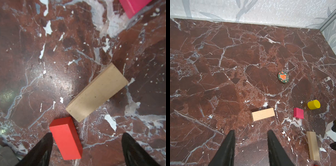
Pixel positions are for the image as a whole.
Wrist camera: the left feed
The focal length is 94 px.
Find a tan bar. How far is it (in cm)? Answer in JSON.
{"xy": [96, 93], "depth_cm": 10.4}
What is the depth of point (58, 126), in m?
0.13
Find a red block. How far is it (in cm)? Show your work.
Position in the image: (66, 137)
Edge pixels: (56, 143), (78, 135)
Size in the image = √((78 - 56)² + (143 - 135)²) = 23 px
Actual size ≈ 3.3 cm
Distance = focal length × actual size / size in the image = 94 × 3.3 / 23 = 13.5 cm
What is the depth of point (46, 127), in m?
0.15
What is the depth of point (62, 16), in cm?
9.8
